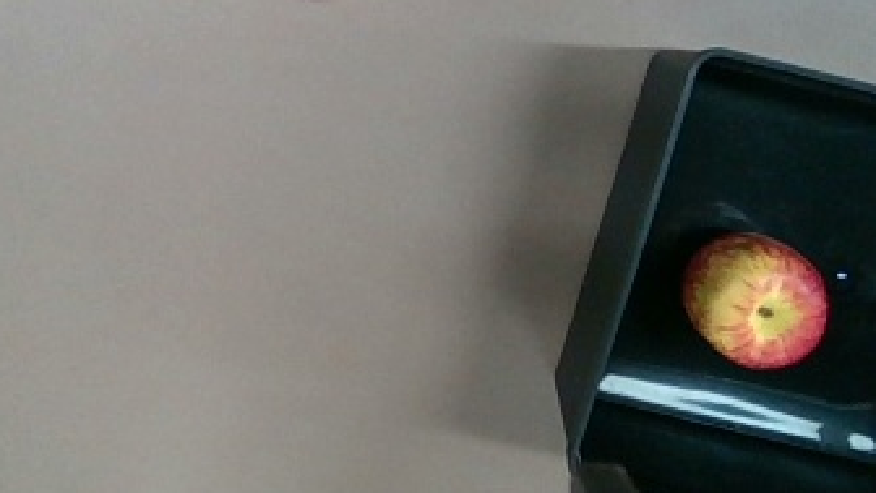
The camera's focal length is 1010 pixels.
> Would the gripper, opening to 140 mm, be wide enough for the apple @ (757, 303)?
yes
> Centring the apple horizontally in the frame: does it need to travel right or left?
left
